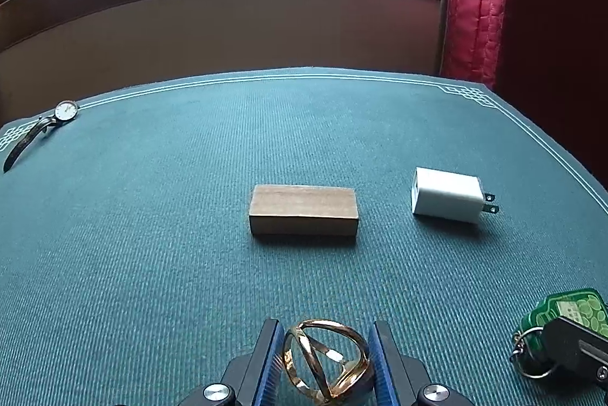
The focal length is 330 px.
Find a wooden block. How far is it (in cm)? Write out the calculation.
Location: (302, 208)
Endpoints: (248, 211), (357, 211)
Size in the image = 357 - 248 = 109 px
True size ≈ 5.9 cm
Depth = focal length · true size / size in the image = 330 · 5.9 / 109 = 17.9 cm
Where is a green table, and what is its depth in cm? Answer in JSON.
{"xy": [133, 307], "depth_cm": 14.2}
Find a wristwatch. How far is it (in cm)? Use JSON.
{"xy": [53, 118], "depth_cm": 27.4}
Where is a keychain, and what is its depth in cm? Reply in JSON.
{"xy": [575, 311], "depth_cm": 12.8}
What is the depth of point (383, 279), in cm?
16.6
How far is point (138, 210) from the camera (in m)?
0.189
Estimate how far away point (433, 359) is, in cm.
13.6
